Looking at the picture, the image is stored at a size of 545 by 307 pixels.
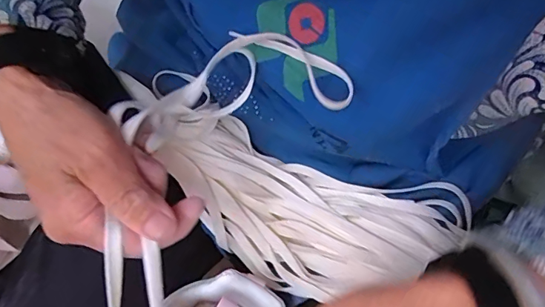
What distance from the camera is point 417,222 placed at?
0.336 metres

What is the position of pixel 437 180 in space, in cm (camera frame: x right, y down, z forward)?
(12.6, 2.1, 34.1)

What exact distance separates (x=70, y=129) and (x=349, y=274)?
8.29 inches

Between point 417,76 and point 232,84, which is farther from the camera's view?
point 232,84

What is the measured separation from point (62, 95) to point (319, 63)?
15.0cm

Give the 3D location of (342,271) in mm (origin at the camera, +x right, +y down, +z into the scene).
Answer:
(51, 85, 323)

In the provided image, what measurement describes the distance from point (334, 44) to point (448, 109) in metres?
0.081

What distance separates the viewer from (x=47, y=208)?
0.222 meters

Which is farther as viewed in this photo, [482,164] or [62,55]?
[482,164]

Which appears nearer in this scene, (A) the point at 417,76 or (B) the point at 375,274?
(A) the point at 417,76

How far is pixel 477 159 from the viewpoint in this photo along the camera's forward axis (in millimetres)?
346

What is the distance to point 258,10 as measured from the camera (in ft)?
0.981

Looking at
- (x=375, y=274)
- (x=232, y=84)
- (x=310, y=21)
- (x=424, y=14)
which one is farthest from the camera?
(x=232, y=84)

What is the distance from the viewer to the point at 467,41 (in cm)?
24.1

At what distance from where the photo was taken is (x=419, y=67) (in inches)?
10.21

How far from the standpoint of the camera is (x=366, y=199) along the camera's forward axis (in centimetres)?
34.4

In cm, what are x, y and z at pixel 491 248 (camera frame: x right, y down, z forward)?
(11.9, 5.2, 24.5)

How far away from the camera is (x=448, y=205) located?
1.118 feet

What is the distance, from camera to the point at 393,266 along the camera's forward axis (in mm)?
318

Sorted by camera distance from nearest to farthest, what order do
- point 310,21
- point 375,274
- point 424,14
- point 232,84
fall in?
1. point 424,14
2. point 310,21
3. point 375,274
4. point 232,84

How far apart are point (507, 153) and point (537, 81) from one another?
0.101 meters

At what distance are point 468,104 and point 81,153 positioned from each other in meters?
0.218

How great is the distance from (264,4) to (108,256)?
7.22 inches
